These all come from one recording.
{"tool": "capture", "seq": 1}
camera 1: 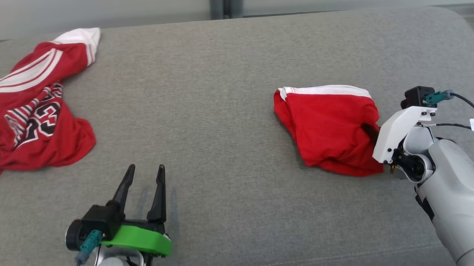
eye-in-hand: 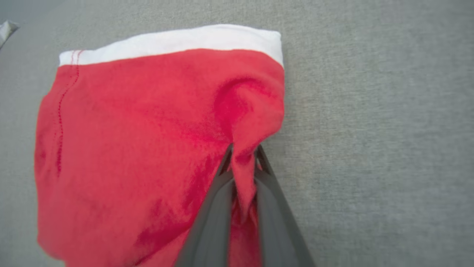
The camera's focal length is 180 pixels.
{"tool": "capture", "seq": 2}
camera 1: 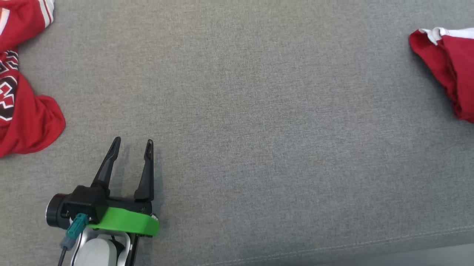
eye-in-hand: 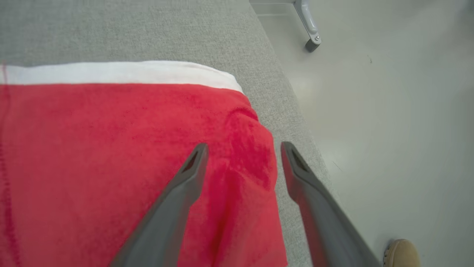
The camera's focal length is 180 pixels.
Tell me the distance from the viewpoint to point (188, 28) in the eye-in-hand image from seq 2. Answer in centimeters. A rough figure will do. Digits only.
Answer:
18
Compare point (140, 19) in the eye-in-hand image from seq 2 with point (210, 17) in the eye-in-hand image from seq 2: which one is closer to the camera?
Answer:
point (140, 19) in the eye-in-hand image from seq 2
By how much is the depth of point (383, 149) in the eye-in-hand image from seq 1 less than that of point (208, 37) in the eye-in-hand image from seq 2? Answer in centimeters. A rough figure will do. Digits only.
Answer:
8
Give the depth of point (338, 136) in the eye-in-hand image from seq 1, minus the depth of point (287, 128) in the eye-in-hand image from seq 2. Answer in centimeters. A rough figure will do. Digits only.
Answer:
-6
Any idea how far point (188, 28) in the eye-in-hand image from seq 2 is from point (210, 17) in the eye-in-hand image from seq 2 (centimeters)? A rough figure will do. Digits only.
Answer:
3
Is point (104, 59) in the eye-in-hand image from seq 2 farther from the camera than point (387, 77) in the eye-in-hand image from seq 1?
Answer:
Yes.
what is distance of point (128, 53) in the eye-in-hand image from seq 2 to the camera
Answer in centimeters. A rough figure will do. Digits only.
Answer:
15
